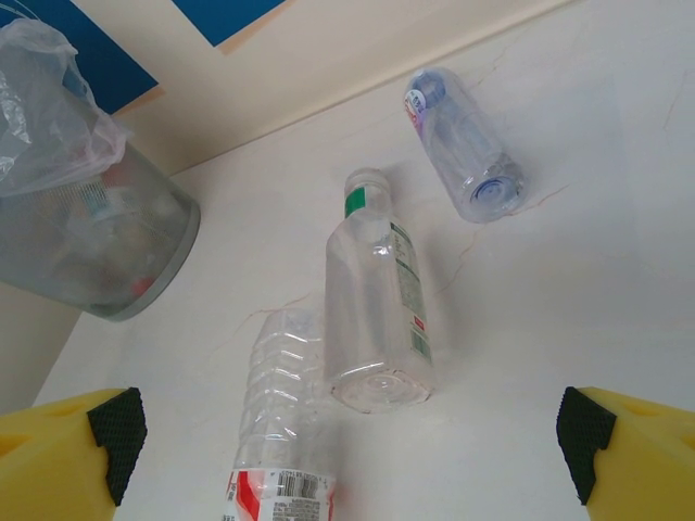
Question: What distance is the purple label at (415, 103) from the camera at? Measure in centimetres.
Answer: roughly 37 centimetres

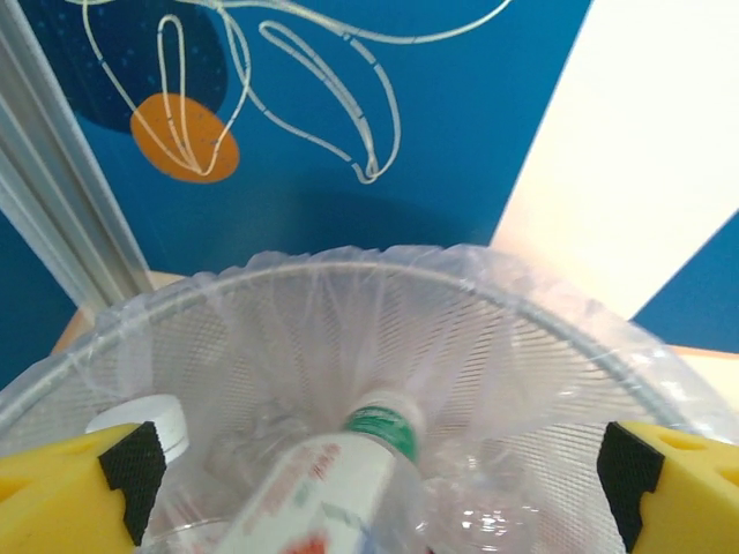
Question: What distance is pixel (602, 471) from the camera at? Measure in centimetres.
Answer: roughly 9 centimetres

